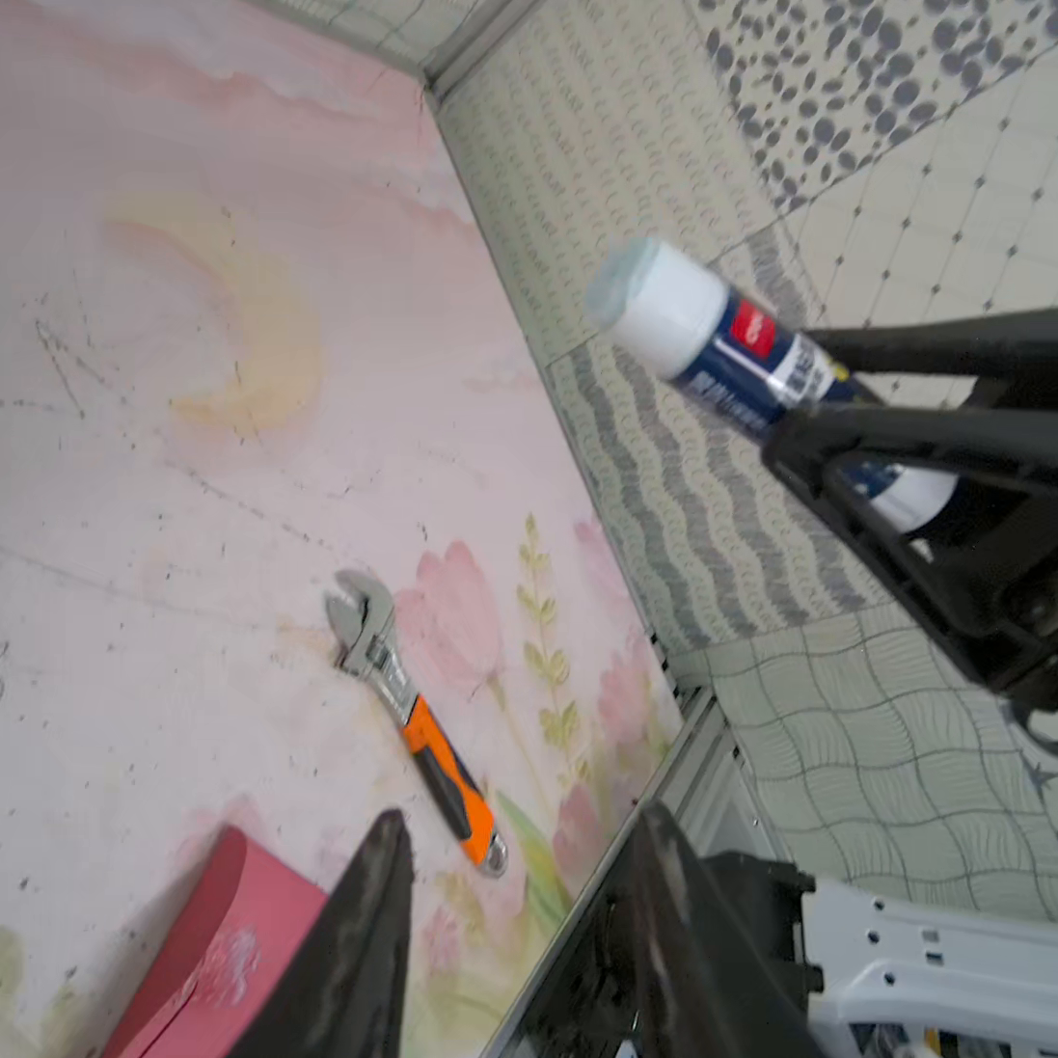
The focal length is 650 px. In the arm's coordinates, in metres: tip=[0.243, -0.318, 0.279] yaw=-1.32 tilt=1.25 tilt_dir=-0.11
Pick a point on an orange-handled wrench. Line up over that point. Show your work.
Orange-handled wrench: at (414, 717)
Where the gripper would land: (1, 920)
Gap right in the picture ≈ 0.176 m
Gap up in the picture ≈ 0.107 m
Picture right, in the arm's axes = (cos(yaw), sin(yaw)) = (cos(-1.32), sin(-1.32)) = (0.248, -0.969)
Picture up, in the arm's axes = (-sin(yaw), cos(yaw)) = (0.969, 0.248)
Move = gap right × picture right + gap up × picture up = 0.176 × (0.248, -0.969) + 0.107 × (0.969, 0.248) = (0.147, -0.144) m
Target = tip + move = (0.243, -0.318) + (0.147, -0.144) = (0.390, -0.462) m
Distance to move = √(0.147² + (-0.144)²) = 0.206 m
Lined up to begin with (within 0.02 m)? 0.206 ≥ 0.02, so no
